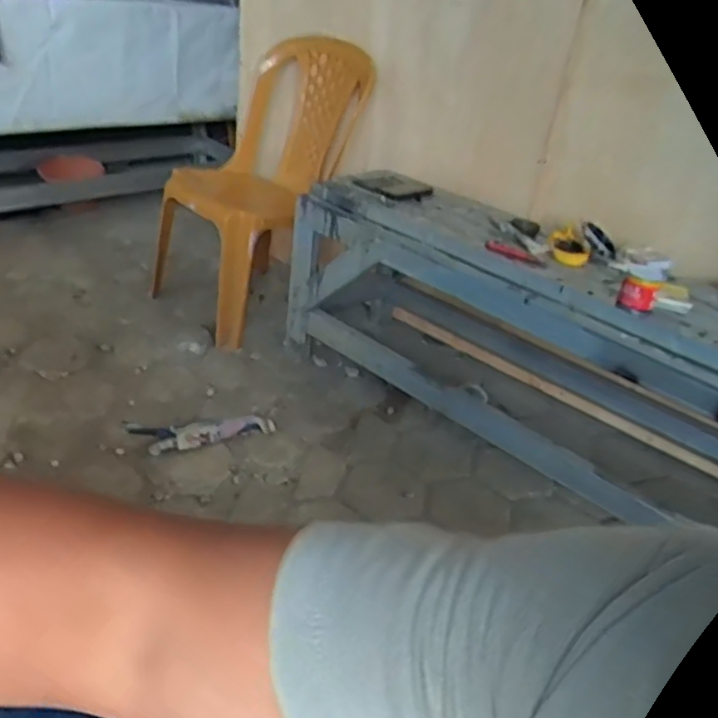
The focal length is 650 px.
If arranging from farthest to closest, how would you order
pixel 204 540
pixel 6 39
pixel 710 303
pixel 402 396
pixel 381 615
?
pixel 6 39
pixel 402 396
pixel 710 303
pixel 204 540
pixel 381 615

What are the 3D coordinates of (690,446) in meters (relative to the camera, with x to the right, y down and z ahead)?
(0.746, 0.198, 1.470)

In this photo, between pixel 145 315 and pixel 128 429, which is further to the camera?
pixel 145 315

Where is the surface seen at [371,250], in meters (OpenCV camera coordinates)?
(0.029, -0.264, 1.586)

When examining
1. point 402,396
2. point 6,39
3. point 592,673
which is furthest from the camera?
point 6,39

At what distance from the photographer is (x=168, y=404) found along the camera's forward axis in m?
1.694

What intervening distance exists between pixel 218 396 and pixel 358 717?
1.549m

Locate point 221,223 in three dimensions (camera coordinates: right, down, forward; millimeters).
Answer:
(-366, -359, 1736)

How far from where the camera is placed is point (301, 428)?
1680mm

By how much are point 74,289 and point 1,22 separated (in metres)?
0.842

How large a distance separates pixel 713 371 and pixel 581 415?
0.664 m

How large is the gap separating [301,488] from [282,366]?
0.407 m

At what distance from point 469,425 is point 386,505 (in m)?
0.263

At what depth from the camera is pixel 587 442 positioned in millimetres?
1621

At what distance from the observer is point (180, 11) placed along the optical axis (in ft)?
7.385

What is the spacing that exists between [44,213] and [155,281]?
0.688m

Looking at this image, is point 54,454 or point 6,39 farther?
point 6,39

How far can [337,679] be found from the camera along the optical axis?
26.0 centimetres

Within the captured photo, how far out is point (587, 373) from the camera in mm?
1575

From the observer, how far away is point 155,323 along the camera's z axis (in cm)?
214.8

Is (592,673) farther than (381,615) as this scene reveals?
No

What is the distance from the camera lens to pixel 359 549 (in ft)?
0.966

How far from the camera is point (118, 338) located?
6.047 ft
